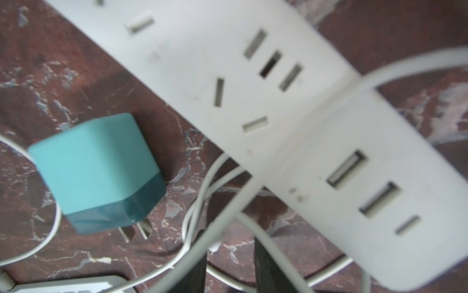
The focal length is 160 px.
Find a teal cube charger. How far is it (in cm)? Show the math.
Location: (96, 165)
Endpoints: (76, 126), (126, 225)
Size in pixels = sqrt((126 - 76)^2 + (225 - 126)^2) = 111 px
Actual size ≈ 4.3 cm
Distance from the camera = focal length * actual size / size in pixels = 160 * 4.3 / 111 = 6.2 cm
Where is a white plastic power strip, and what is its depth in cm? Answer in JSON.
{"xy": [236, 62], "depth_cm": 4.6}
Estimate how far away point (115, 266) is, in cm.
12.7
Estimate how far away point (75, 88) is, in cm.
8.5
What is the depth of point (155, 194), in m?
0.083
